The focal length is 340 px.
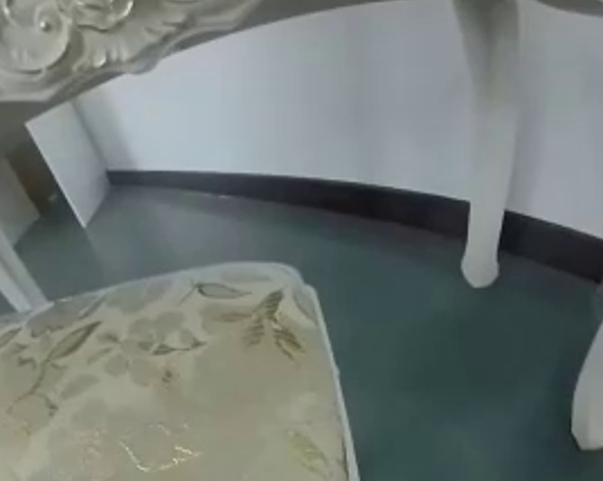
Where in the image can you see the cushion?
[115,416]

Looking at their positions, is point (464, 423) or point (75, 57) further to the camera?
point (464, 423)

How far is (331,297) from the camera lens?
32.60 inches

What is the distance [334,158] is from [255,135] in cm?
30.5

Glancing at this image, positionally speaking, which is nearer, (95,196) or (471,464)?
(471,464)

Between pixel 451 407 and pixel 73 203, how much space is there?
68.59 inches

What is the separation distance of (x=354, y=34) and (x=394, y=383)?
813 millimetres

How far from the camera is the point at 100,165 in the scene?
1.923 metres

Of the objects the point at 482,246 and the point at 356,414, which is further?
the point at 482,246

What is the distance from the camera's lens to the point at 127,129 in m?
1.617

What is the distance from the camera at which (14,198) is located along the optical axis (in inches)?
67.68

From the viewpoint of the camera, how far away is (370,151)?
1.013 m

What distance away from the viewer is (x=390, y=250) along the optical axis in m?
0.945

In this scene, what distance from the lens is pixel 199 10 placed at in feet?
0.485

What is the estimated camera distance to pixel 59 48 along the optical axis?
0.132 metres

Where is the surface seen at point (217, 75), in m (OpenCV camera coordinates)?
(-0.260, -0.591, 1.168)

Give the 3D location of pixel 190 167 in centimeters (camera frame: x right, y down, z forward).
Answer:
(-47.5, -34.1, 148.3)

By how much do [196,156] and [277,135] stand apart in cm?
44.6
